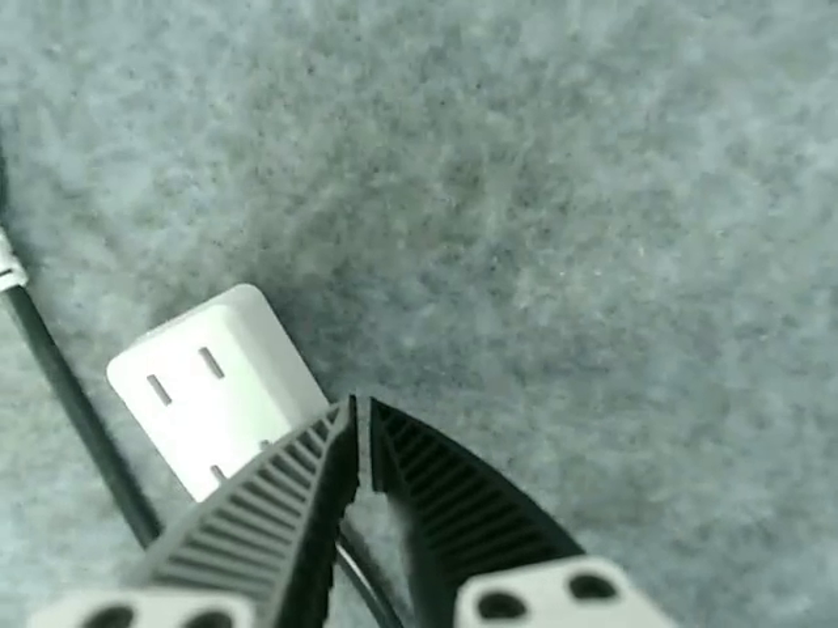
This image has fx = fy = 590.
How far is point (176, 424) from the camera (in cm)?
11.9
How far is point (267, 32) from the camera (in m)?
0.126
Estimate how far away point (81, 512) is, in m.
0.146
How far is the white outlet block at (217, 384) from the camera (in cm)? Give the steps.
True size ≈ 3.4 cm
Edges: (148, 435), (287, 335)
Size in pixels = sqrt((287 - 148)^2 + (435 - 335)^2) = 171 px
Depth = focal length * true size / size in pixels = 590 * 3.4 / 171 = 11.7 cm
